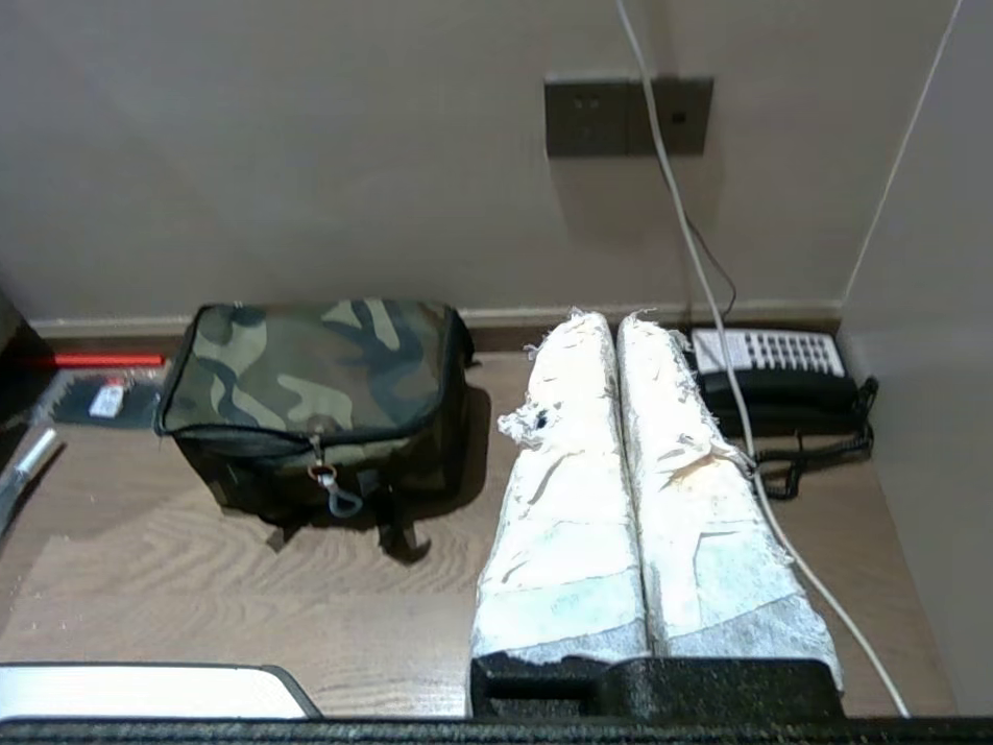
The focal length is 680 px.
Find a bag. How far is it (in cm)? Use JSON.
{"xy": [313, 410], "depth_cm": 74.3}
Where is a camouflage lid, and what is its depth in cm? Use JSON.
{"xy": [331, 368], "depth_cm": 77.0}
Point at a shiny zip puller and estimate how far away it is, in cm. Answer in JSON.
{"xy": [345, 502], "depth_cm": 80.2}
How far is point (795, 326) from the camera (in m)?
0.964
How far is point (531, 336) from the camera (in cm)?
98.8
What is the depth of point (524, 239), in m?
0.865
